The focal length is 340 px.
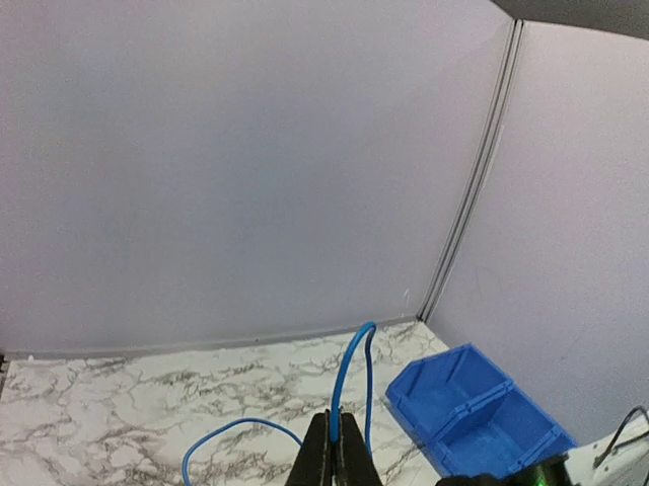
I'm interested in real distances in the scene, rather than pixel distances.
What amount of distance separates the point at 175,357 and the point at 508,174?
3.052 feet

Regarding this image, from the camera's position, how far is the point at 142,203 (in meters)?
0.541

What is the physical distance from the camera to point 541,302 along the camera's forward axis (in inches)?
28.81

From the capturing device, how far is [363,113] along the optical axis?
0.662 m

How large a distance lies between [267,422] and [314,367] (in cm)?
20.1

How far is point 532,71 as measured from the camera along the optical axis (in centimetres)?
71.2

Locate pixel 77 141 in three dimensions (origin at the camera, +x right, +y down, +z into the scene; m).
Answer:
(-0.417, -0.179, 0.438)

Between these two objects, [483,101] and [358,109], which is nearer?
[358,109]

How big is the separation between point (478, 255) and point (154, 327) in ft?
2.780

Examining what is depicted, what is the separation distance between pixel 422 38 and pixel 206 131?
49.8 centimetres

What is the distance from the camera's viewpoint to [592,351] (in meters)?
0.599

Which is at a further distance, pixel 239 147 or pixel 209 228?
pixel 209 228

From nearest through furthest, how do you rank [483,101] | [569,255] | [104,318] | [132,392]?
1. [132,392]
2. [104,318]
3. [569,255]
4. [483,101]

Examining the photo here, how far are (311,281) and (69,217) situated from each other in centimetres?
54.0

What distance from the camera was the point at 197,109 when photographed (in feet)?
1.695

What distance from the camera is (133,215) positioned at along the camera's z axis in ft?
1.775

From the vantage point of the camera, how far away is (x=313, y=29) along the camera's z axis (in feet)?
1.754

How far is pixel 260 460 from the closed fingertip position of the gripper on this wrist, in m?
0.525

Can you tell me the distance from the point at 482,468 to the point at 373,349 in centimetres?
40.7

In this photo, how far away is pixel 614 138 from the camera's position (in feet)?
1.806

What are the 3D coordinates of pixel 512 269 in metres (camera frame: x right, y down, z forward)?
(0.475, 0.051, 0.810)

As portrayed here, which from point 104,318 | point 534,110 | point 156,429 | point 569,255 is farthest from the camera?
point 534,110

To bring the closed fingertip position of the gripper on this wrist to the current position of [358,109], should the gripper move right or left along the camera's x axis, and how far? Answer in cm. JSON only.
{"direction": "right", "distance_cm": 5.5}

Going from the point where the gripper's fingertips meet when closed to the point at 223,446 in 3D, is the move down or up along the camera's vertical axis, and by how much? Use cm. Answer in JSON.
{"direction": "down", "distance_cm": 28.7}

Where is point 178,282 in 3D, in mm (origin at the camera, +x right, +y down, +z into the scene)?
(-306, 66, 643)

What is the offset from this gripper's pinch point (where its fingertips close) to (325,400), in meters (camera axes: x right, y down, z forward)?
(-0.013, 0.259, 0.572)
